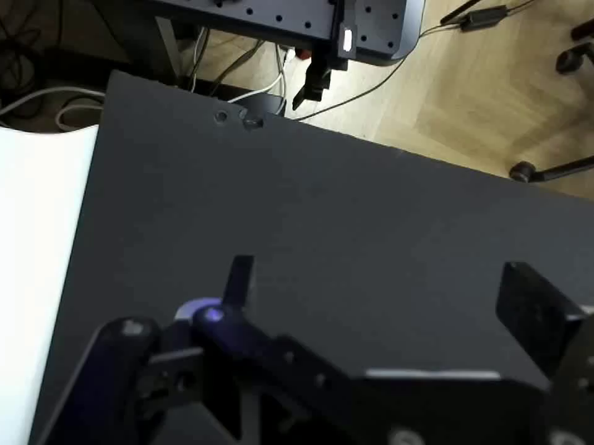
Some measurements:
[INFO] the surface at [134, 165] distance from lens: 46.6 centimeters
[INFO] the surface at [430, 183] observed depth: 52.3 centimeters
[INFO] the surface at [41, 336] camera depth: 46.2 centimeters
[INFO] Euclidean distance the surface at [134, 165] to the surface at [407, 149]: 108.5 centimeters
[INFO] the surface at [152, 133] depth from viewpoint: 46.8 centimeters
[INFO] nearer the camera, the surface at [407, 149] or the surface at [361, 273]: the surface at [361, 273]
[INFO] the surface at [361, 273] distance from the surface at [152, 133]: 27.1 centimeters
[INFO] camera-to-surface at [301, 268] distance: 50.2 centimeters
